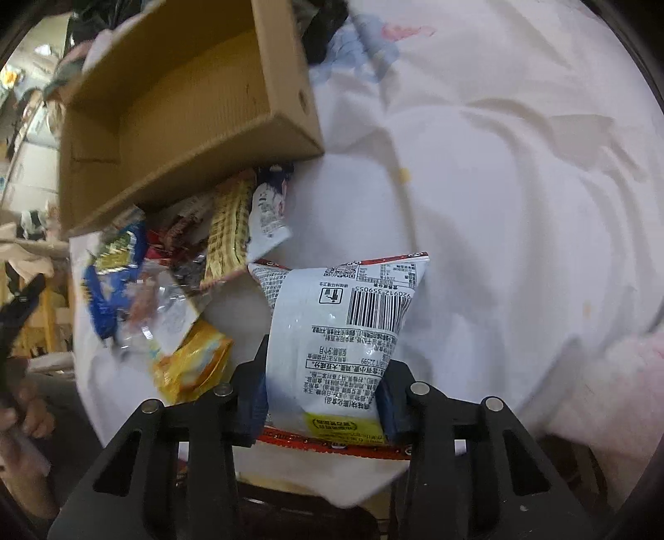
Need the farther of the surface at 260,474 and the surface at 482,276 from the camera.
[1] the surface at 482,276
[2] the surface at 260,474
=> 2
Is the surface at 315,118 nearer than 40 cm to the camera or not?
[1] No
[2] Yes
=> 2
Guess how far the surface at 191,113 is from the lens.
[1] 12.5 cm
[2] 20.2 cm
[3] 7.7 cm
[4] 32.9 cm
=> 2
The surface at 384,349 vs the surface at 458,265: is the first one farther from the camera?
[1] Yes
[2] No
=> 2
